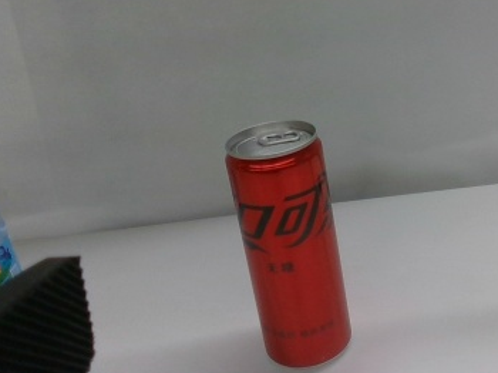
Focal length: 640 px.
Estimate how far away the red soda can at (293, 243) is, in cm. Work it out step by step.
True size ≈ 5.4 cm
Opposite edges: (245, 253), (336, 235)
Size in the image = sqrt((336 - 245)^2 + (253 - 235)^2) = 93 px
Depth = focal length * true size / size in the image = 640 * 5.4 / 93 = 37.2 cm
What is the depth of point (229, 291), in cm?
49.2
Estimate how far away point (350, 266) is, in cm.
49.8
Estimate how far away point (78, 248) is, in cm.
59.1
